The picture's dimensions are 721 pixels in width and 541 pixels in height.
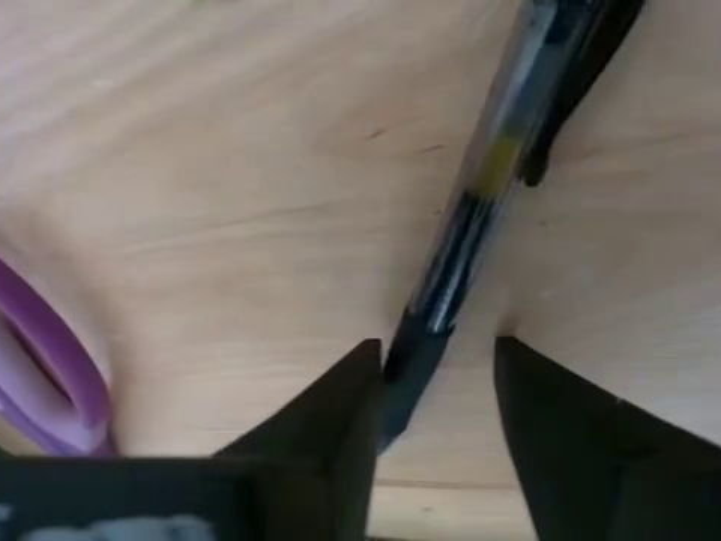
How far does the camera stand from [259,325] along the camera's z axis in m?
0.122

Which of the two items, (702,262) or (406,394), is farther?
(406,394)

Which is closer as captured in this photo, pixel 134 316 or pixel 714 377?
pixel 714 377

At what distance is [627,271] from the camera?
0.272 feet

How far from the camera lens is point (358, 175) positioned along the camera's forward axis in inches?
3.49

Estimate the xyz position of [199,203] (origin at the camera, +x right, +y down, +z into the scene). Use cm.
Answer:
(-3.4, -1.4, 10.4)

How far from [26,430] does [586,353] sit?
189 mm

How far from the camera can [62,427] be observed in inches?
6.62

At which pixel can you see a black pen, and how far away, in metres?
(487,179), 0.078 metres

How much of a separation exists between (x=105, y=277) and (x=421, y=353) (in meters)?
0.084

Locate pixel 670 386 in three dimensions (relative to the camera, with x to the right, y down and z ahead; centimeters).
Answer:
(6.3, 2.4, 9.5)

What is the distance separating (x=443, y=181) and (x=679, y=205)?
38 mm

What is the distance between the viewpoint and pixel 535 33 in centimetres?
6.5

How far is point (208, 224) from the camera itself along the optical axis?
0.351 ft

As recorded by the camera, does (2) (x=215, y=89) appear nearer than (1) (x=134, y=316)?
Yes

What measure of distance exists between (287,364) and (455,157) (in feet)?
0.237

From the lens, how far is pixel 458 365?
0.358 feet

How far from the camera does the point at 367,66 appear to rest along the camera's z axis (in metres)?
0.077
